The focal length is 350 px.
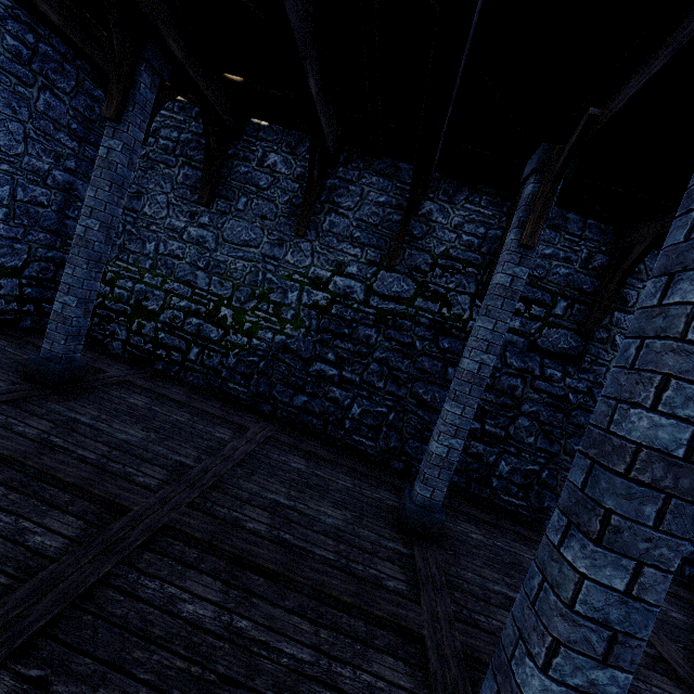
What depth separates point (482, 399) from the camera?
6.79m

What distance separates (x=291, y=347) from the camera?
7578mm

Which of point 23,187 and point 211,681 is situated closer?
point 211,681

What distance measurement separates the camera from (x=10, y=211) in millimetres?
6535

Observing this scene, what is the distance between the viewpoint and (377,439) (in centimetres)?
700

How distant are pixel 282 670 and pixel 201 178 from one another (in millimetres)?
7947

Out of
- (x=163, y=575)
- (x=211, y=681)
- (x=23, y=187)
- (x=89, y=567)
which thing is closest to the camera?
(x=211, y=681)

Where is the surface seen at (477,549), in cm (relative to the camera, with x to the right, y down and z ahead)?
(188, 291, 499)

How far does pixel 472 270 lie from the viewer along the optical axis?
7.12 m

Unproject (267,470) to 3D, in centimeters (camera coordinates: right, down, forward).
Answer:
(-119, 183, 517)

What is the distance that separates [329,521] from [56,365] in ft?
15.5

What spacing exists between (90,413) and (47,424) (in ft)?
2.09

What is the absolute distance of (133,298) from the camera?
26.2 ft

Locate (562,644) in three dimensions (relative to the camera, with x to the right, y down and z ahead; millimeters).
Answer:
(921, 1274, 1485)

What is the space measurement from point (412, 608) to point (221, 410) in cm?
489

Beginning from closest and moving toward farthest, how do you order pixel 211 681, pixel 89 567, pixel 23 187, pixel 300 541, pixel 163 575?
pixel 211 681 < pixel 89 567 < pixel 163 575 < pixel 300 541 < pixel 23 187

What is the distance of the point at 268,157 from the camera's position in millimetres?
7539

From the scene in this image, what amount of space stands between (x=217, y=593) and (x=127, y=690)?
85 centimetres

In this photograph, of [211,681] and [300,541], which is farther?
[300,541]

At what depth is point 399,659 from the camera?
112 inches

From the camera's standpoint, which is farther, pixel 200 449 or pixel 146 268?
pixel 146 268

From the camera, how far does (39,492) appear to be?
3273 mm

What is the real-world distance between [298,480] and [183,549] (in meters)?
2.13
